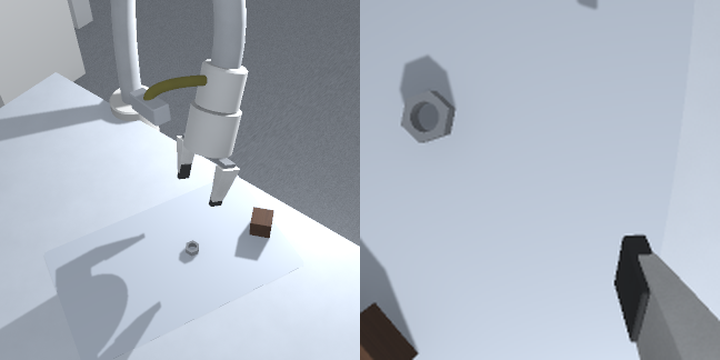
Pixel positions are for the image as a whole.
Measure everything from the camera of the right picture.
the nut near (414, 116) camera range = 221 millimetres
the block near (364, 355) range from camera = 208 millimetres
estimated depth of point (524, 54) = 216 millimetres
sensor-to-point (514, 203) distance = 224 millimetres
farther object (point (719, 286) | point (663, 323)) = Point (719, 286)
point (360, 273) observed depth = 238 millimetres
